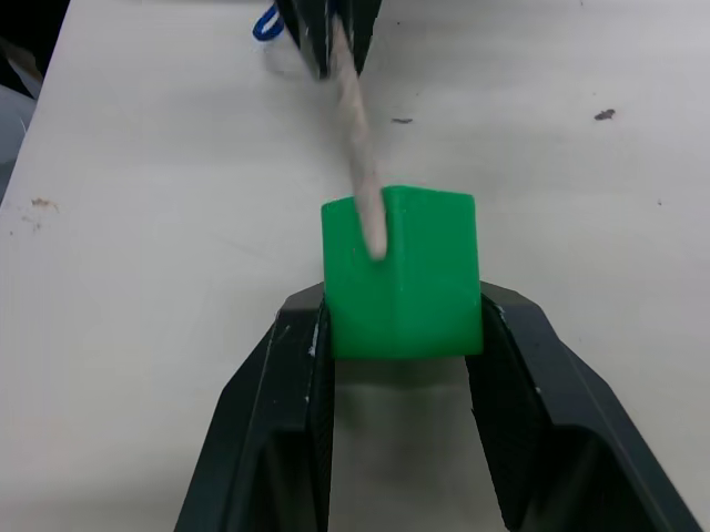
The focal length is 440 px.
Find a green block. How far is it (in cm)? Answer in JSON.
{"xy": [407, 305], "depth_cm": 7.1}
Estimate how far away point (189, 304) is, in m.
0.101
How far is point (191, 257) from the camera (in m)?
0.105
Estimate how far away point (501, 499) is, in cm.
7.2
